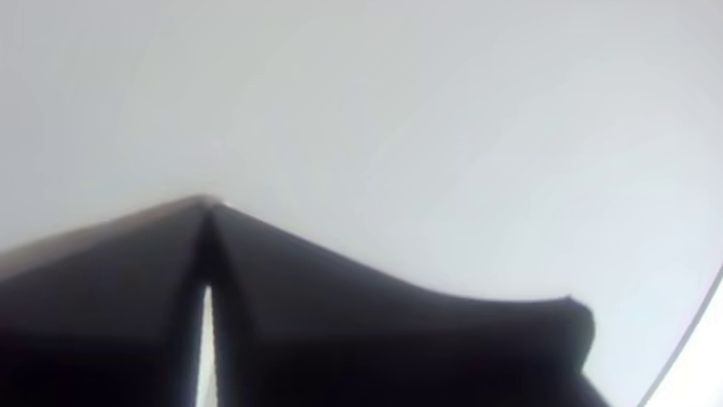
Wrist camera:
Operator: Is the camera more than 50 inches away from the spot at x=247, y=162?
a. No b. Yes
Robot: a
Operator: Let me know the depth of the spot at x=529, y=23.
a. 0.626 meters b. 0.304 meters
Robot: a
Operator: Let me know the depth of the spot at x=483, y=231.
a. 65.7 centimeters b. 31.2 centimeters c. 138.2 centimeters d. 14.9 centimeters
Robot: a
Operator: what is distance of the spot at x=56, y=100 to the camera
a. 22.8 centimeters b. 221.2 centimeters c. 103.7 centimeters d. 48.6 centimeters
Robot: d
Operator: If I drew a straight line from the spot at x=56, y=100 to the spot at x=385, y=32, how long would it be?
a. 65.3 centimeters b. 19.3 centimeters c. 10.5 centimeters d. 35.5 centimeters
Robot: d
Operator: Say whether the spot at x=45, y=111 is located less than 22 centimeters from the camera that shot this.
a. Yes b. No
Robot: b
